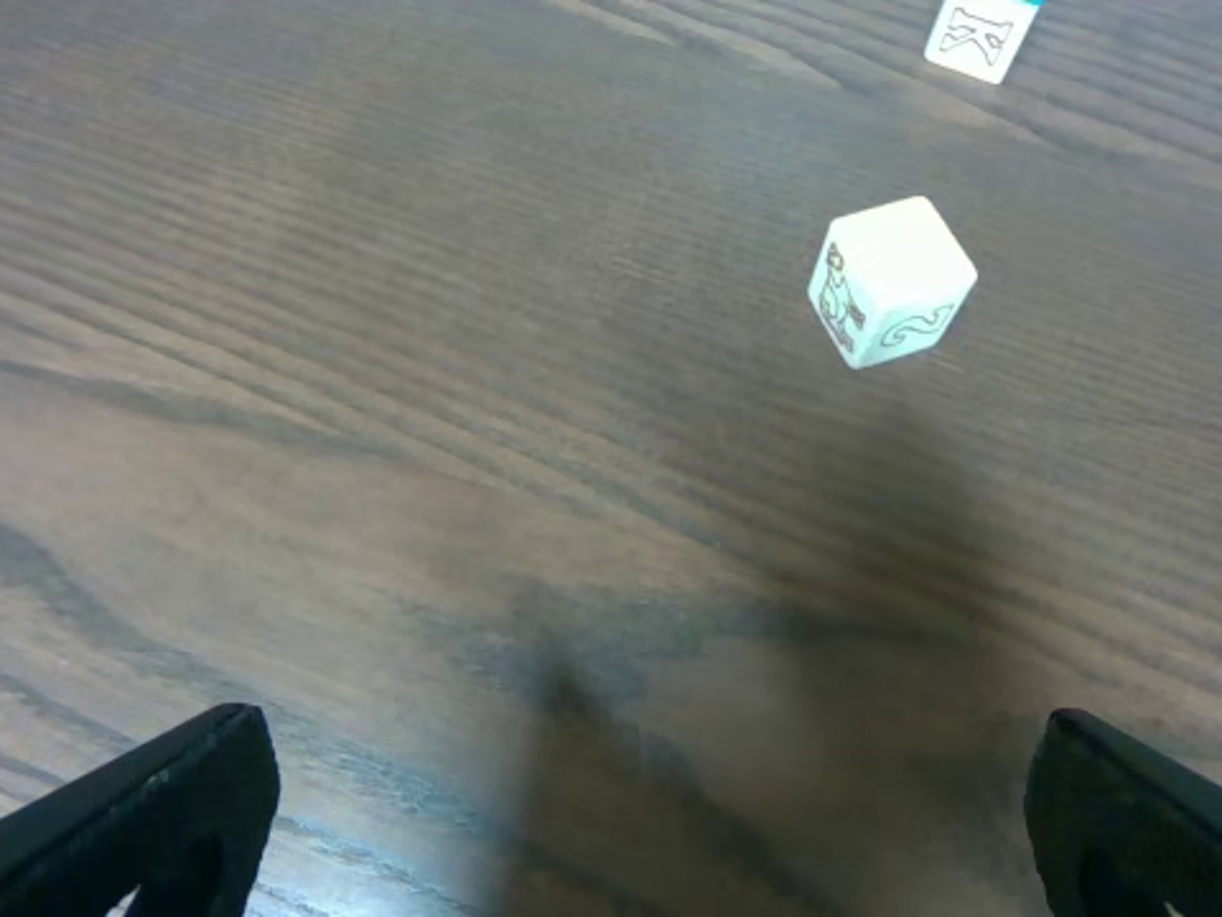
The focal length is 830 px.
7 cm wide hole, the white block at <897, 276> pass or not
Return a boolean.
True

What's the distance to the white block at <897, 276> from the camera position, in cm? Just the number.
20.8

